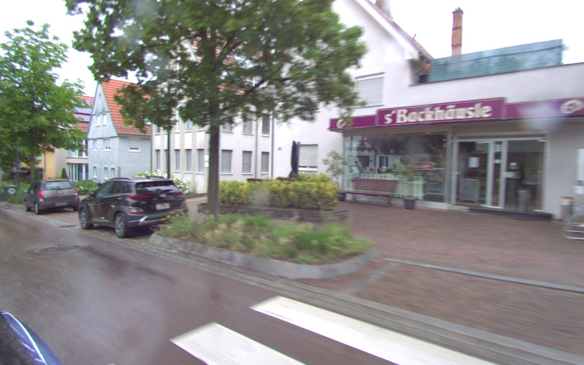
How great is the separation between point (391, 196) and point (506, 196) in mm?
3603

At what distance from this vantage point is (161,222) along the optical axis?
879cm

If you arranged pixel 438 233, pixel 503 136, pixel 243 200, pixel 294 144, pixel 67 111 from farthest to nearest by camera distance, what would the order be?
pixel 67 111
pixel 294 144
pixel 243 200
pixel 503 136
pixel 438 233

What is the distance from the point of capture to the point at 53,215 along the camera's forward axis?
1459 centimetres

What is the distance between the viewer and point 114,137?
29.8 meters

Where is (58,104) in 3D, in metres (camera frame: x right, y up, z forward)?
(-13.08, 4.23, 18.36)

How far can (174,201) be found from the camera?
9.09 meters

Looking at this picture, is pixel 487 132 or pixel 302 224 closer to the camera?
pixel 302 224

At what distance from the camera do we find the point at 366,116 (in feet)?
39.7

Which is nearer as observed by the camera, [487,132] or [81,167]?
[487,132]

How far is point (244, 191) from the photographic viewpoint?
1213 centimetres

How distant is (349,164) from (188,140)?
43.2 feet

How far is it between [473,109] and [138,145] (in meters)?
28.9

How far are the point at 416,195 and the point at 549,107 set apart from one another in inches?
177

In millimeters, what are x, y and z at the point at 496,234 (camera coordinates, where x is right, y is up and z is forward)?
(4455, -1093, 7193)

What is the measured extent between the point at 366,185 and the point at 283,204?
12.5ft

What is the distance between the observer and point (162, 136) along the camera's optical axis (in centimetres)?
2484

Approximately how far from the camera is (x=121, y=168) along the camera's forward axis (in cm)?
2972

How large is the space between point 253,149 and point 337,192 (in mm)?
14525

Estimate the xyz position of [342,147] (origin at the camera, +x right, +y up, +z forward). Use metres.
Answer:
(2.20, 1.49, 14.13)

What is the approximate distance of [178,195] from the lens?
9130 millimetres

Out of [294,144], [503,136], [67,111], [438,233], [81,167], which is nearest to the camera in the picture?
[438,233]

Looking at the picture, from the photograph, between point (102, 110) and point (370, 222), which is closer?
point (370, 222)
